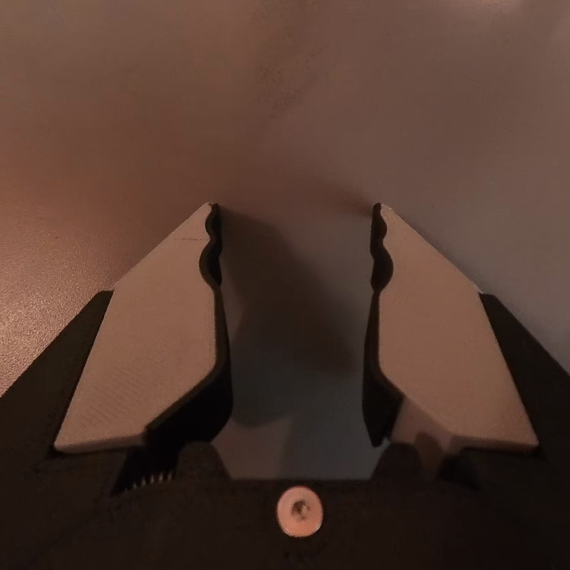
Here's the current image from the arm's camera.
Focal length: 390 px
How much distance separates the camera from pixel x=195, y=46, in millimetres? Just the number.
163
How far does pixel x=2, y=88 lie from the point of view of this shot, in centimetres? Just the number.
16.1
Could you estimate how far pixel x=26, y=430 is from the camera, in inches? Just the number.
2.6
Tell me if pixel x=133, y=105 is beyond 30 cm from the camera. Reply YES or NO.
NO.
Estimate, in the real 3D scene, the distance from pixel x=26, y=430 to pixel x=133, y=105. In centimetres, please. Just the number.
13.8
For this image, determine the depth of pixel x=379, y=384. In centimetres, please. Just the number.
7.3
